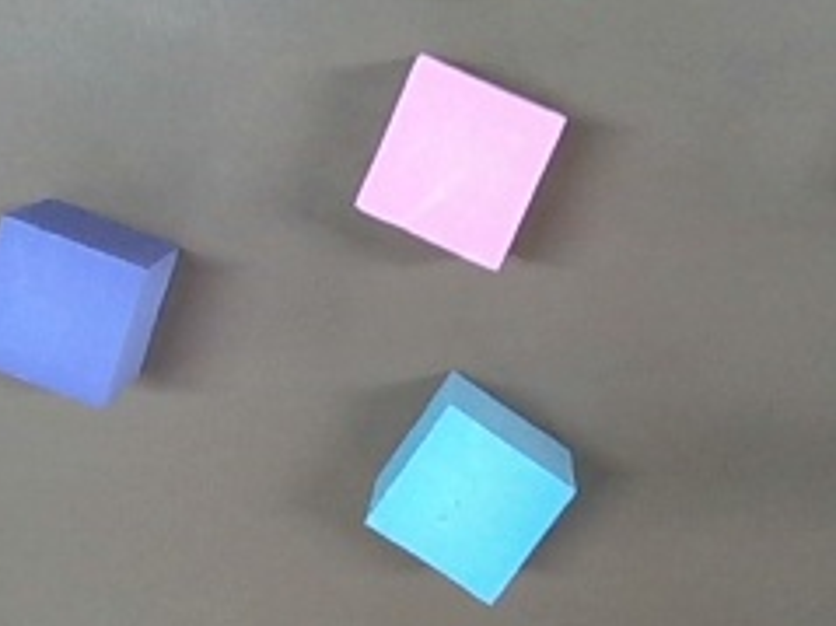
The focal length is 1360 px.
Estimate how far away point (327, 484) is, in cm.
59.4
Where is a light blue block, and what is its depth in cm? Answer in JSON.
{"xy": [473, 491], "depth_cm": 53.0}
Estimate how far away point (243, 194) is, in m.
0.567
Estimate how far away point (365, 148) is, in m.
0.561
